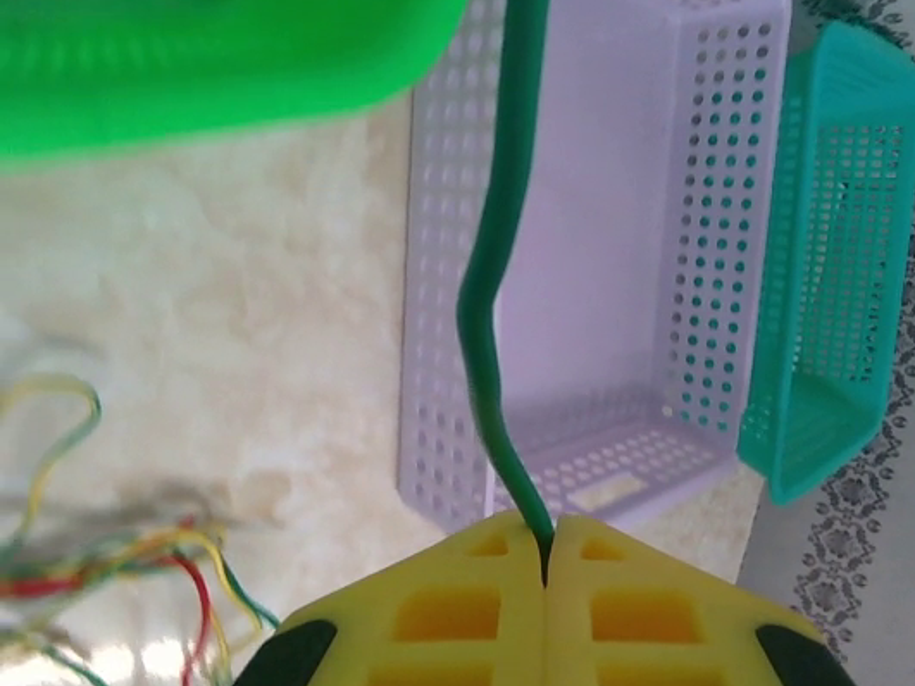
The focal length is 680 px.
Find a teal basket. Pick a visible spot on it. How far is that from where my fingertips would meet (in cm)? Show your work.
Where the fingertips would meet: pixel (545, 551), depth: about 9.4 cm
Teal basket: pixel (855, 92), depth: about 62.0 cm
Forward = object depth - fingertip depth = 62.0 - 9.4 = 52.6 cm
Right of the fingertips: about 29.0 cm
Down from the fingertips: about -22.9 cm
Distance = sqrt(forward^2 + right^2 + down^2) = sqrt(52.6^2 + 29.0^2 + (-22.9)^2) = 64.3 cm
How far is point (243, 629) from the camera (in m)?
0.316
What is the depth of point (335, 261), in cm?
32.3
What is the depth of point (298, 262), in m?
0.310
